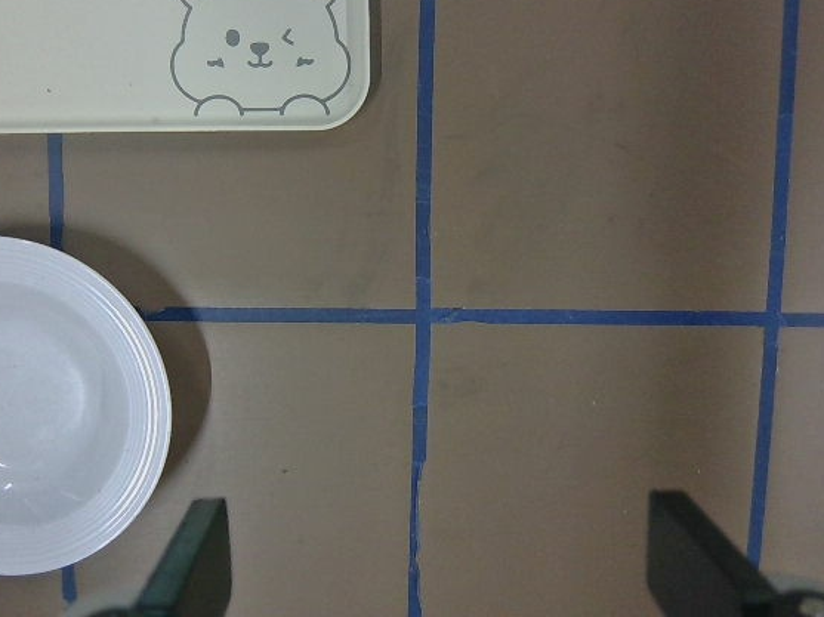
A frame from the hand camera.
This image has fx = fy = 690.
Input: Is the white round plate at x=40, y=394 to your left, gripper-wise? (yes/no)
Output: Yes.
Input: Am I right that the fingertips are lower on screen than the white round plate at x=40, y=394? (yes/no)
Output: Yes.
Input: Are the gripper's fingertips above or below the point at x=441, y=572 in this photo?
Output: The gripper's fingertips appear above the point at x=441, y=572 in the photo.
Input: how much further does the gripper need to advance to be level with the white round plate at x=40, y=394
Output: Around 0.299 meters forward.
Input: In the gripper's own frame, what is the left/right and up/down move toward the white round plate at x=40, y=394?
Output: It's 0.245 meters left and 0.066 meters down.
